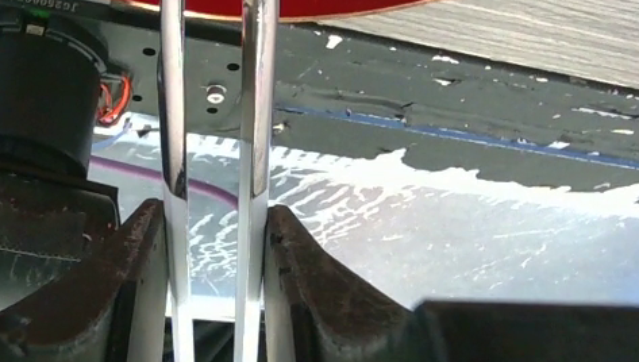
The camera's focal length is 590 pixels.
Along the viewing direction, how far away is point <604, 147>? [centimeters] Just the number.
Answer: 39
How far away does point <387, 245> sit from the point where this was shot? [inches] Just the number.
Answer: 21
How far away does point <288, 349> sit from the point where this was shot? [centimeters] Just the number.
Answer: 8
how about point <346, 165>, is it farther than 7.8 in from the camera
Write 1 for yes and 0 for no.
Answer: 1
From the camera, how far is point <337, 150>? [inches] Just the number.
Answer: 14
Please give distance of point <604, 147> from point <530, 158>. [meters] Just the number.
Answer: 0.04
